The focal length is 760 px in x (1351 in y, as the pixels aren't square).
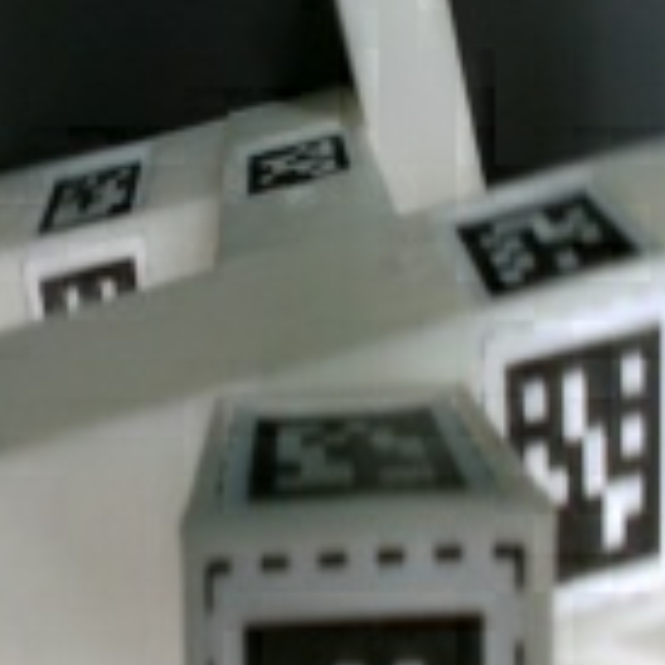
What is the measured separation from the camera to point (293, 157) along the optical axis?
0.16 meters

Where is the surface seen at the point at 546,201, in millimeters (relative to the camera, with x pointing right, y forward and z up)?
(33, 119, 11)

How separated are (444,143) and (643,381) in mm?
71

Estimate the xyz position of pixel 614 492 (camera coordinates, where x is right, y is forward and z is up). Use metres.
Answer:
(0.038, 0.105, -0.012)

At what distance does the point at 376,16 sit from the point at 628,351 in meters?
0.08

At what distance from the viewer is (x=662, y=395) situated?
103mm

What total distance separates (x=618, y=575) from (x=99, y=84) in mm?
136

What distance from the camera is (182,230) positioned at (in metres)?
0.16

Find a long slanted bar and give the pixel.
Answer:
[196, 376]

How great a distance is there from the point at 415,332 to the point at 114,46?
11.4 centimetres

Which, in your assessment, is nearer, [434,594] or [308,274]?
[434,594]

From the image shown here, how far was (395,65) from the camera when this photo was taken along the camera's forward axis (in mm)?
162

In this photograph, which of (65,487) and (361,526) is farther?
(65,487)

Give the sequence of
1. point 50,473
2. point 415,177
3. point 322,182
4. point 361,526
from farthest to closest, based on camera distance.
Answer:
point 415,177
point 322,182
point 50,473
point 361,526

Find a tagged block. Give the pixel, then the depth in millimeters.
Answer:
(172, 230), 159 millimeters

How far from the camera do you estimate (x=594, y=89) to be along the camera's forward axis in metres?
0.20

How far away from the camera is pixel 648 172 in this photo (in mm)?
121

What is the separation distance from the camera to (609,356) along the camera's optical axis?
0.10 m

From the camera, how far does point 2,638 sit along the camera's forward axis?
0.10 metres
